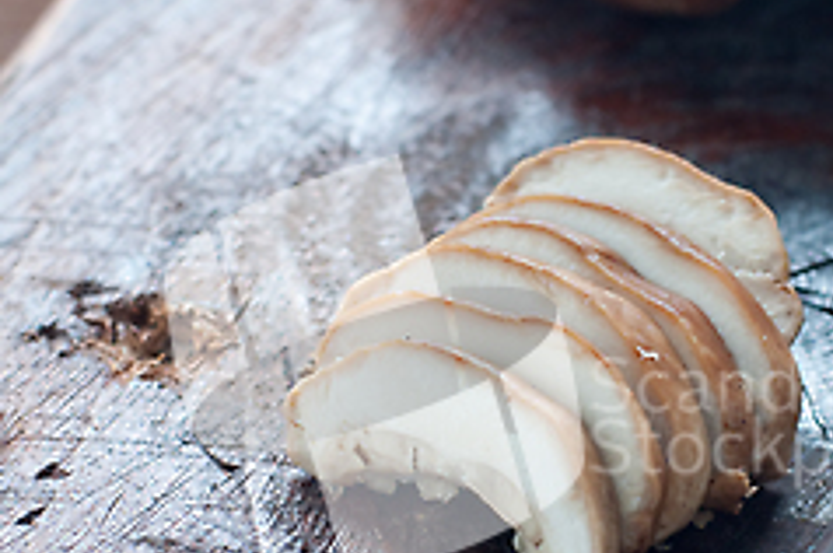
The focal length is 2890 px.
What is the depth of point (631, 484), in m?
0.377
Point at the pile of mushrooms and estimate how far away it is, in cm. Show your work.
Pixel: (568, 365)
Endpoints: (295, 460), (792, 288)
Span in the image = √((792 − 295)² + (460 − 288)²) = 526 px
Actual span ≈ 7.0 cm
Depth = focal length × actual span ÷ span in the image = 2890 × 7.0 ÷ 526 = 38.5 cm
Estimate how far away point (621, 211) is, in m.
0.396
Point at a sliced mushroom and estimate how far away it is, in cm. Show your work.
Pixel: (589, 323)
Endpoints: (432, 246), (708, 442)
Span in the image = √((708 − 432)² + (442 − 246)²) = 339 px
Actual span ≈ 4.5 cm
Depth = focal length × actual span ÷ span in the image = 2890 × 4.5 ÷ 339 = 38.4 cm
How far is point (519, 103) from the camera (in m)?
0.484
